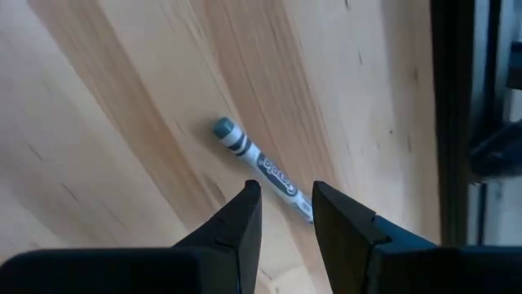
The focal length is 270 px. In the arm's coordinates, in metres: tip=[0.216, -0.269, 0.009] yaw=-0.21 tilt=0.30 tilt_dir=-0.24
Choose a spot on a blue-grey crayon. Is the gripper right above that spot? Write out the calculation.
Blue-grey crayon: at (261, 167)
Where the gripper would land: (279, 176)
Offset right in the image ~ -0.009 m
Offset up in the image ~ 0.006 m
Image right, in the arm's axes = (cos(yaw), sin(yaw)) = (cos(-0.21), sin(-0.21)) = (0.978, -0.208)
Image up, in the arm's axes = (-sin(yaw), cos(yaw)) = (0.208, 0.978)
Move = offset right * image right + offset up * image up = -0.009 * (0.978, -0.208) + 0.006 * (0.208, 0.978) = (-0.008, 0.008) m
New position = tip + move = (0.216, -0.269) + (-0.008, 0.008) = (0.208, -0.261) m
Length of the move = sqrt((-0.008)**2 + 0.008**2) = 0.011 m
Lined up (within 0.02 m)? 0.011 < 0.02, so yes
